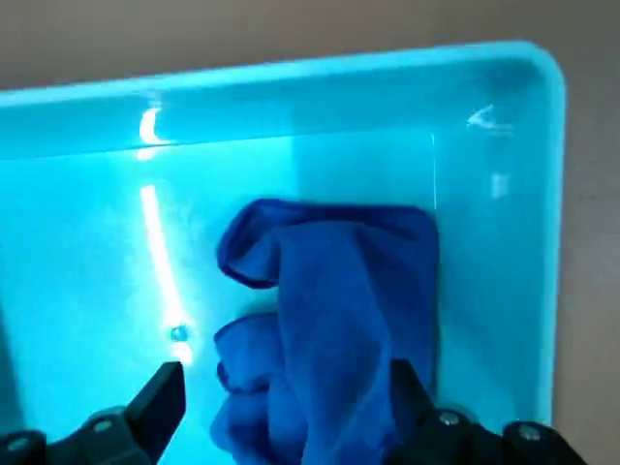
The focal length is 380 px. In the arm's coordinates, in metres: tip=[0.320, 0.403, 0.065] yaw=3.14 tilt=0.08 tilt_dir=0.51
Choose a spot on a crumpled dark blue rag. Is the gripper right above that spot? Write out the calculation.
Crumpled dark blue rag: at (333, 321)
Going straight down, the gripper lands at: (295, 348)
Offset right in the image ≈ 0.017 m
Offset up in the image ≈ 0.013 m
Image right, in the arm's axes = (cos(yaw), sin(yaw)) = (cos(3.14), sin(3.14)) = (-1.000, 0.002)
Image up, in the arm's axes = (-sin(yaw), cos(yaw)) = (-0.002, -1.000)
Move = offset right × image right + offset up × image up = 0.017 × (-1.000, 0.002) + 0.013 × (-0.002, -1.000) = (-0.017, -0.013) m
New position = tip + move = (0.320, 0.403) + (-0.017, -0.013) = (0.303, 0.390) m
Length of the move = √((-0.017)² + (-0.013)²) = 0.021 m
Lined up (within 0.02 m)? 0.021 ≥ 0.02, so no
